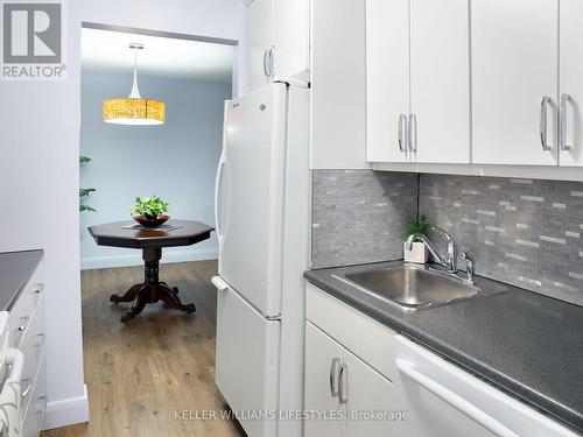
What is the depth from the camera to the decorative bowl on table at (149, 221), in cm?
408.2
